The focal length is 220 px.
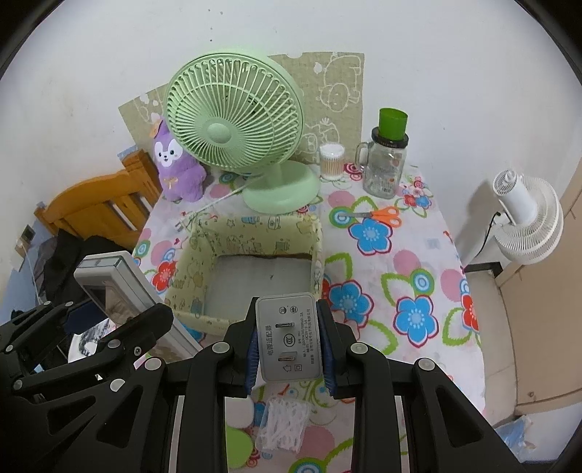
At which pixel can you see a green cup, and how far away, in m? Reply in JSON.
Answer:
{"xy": [393, 124], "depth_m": 0.311}

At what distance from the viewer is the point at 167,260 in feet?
1.387

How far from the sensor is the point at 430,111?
1.257 feet

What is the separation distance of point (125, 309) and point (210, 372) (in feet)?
0.252

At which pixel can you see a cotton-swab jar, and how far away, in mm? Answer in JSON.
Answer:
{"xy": [332, 160], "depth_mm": 448}

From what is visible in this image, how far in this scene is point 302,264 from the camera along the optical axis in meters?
0.369

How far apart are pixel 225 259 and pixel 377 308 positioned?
0.268 m

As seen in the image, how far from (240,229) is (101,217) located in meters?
0.770

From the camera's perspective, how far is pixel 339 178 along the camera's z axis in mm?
495

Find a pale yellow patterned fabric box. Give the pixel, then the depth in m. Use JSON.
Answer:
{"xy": [255, 233], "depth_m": 0.334}

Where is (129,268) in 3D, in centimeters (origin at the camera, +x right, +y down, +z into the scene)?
(-8.4, 1.0, 9.6)

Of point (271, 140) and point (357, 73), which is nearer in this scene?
point (271, 140)

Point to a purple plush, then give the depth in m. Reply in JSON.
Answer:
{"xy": [178, 171], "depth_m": 0.451}

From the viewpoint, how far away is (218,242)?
364 millimetres

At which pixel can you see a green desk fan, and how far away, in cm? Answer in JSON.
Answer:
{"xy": [240, 146], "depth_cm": 28.6}

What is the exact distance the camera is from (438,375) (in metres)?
0.055

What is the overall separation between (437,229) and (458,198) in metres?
0.372

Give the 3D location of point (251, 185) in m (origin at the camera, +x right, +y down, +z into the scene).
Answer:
(-0.083, -0.141, 0.477)

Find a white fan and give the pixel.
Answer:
[527, 218]

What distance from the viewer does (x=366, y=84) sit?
362 millimetres

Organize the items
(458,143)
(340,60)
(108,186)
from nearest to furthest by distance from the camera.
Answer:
(340,60) < (458,143) < (108,186)

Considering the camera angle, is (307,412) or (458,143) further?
(458,143)

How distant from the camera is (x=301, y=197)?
0.455 metres
